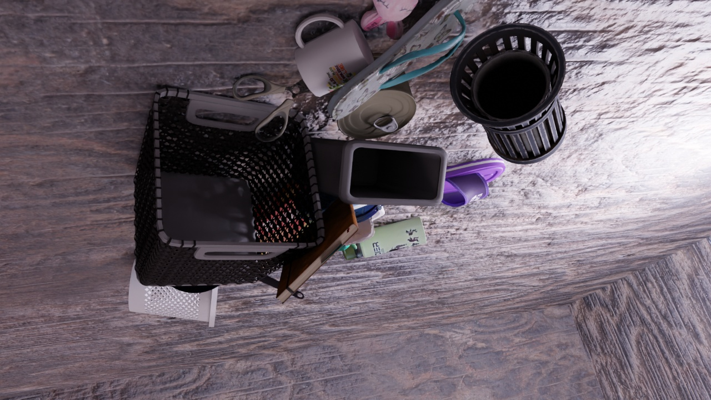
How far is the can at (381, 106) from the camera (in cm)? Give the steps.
Edge pixels: (342, 133), (410, 86)
Real size across the view ≈ 13.1 cm
Apparent size = sqrt((410 - 342)^2 + (133 - 86)^2) = 83 px
Focal length ≈ 510 px
Distance = focal length * real size / apparent size = 510 * 13.1 / 83 = 80.5 cm
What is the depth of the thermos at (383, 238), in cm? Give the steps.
Edge pixels: (340, 250), (424, 229)
Real size across the view ≈ 23.8 cm
Apparent size = sqrt((424 - 340)^2 + (250 - 229)^2) = 87 px
Distance = focal length * real size / apparent size = 510 * 23.8 / 87 = 139.5 cm
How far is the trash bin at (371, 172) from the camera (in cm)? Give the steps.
Edge pixels: (315, 170), (444, 176)
Real size across the view ≈ 22.4 cm
Apparent size = sqrt((444 - 315)^2 + (176 - 170)^2) = 129 px
Distance = focal length * real size / apparent size = 510 * 22.4 / 129 = 88.6 cm
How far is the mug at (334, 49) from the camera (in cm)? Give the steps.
Edge pixels: (309, 16), (343, 85)
Real size across the view ≈ 10.6 cm
Apparent size = sqrt((343 - 309)^2 + (85 - 16)^2) = 77 px
Distance = focal length * real size / apparent size = 510 * 10.6 / 77 = 70.2 cm
